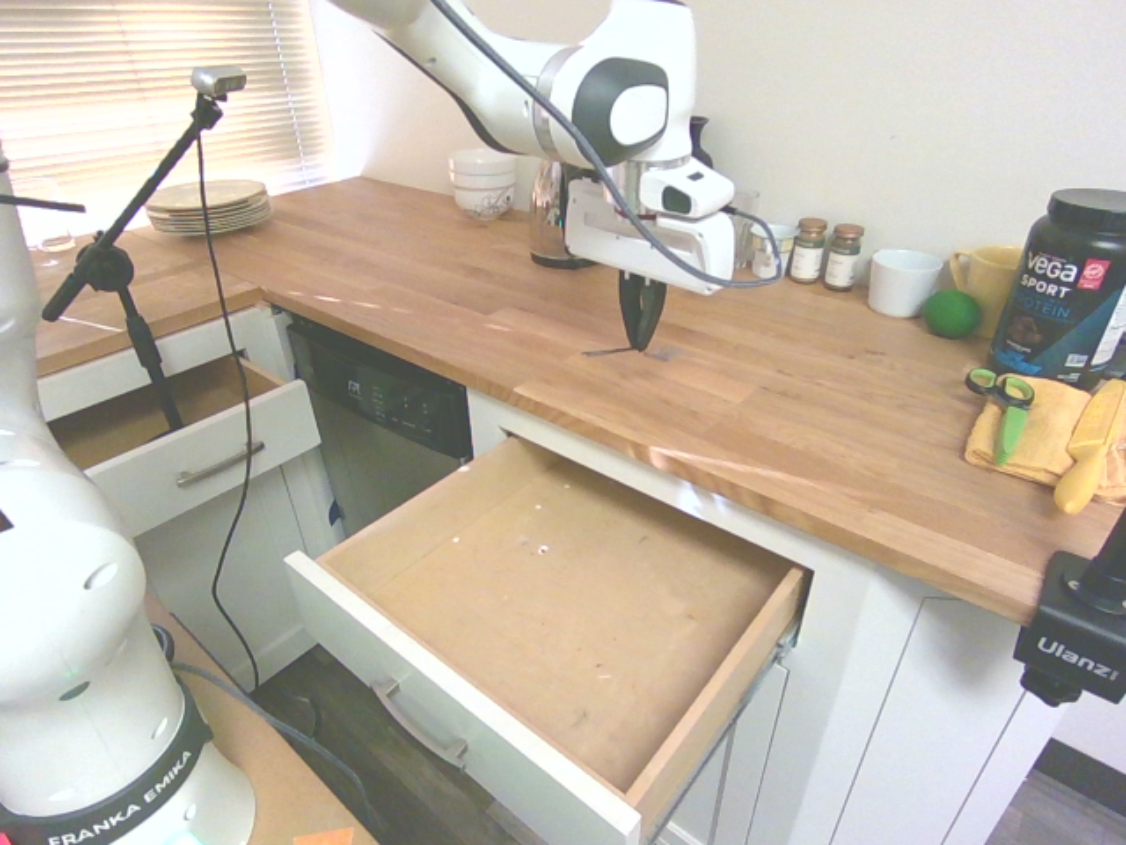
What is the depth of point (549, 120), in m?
0.58
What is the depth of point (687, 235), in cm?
68.7
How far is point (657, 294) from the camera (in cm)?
76.0
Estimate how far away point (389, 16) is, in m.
0.44
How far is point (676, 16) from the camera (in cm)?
59.9
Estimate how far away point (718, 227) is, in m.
0.67
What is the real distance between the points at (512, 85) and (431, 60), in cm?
7.5
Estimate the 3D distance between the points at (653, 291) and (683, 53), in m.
0.23
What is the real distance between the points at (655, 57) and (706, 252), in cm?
17.9
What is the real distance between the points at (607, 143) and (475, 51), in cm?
14.2
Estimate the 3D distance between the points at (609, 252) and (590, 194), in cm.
6.5
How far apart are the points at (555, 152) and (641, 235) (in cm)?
14.9
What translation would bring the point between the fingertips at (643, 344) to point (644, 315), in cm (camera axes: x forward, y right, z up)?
-3.7, -0.2, 2.8
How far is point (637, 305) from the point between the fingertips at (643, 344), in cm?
5.3
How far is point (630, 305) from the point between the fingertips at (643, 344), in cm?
5.3
